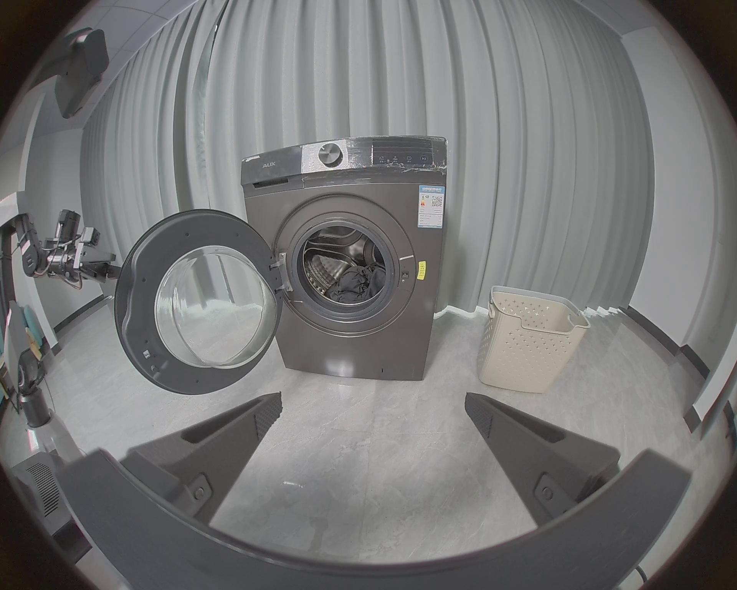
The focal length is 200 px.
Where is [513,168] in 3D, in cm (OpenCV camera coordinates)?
(79.2, -69.1, 81.9)

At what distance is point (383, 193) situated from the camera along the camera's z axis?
48.0 cm

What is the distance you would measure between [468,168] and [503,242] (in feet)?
1.56

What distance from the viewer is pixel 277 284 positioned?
1.927 ft

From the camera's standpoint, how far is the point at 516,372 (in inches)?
24.88

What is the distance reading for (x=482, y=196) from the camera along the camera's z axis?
3.066 ft

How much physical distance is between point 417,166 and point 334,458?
2.807 feet

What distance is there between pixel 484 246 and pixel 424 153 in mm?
827

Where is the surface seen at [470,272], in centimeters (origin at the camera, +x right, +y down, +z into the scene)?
(62.9, -13.9, 113.9)

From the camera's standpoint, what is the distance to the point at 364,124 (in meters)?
0.82

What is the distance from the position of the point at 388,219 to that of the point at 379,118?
743mm

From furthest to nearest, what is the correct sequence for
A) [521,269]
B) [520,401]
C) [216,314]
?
1. [216,314]
2. [521,269]
3. [520,401]

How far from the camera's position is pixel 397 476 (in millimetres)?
445

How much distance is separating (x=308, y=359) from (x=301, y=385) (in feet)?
0.40

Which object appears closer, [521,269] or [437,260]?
[437,260]

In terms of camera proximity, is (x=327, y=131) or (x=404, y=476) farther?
(x=327, y=131)

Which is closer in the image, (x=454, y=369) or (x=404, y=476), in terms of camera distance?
(x=404, y=476)

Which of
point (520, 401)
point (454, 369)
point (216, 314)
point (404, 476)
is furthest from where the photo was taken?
point (216, 314)

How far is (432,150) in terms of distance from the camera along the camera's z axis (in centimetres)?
41.6

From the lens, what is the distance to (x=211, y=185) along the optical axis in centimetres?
96.2

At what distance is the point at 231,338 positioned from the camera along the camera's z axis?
41.03 inches

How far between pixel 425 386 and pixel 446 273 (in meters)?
0.68

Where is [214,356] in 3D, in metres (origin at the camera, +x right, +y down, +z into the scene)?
(-0.838, 0.337, 0.887)
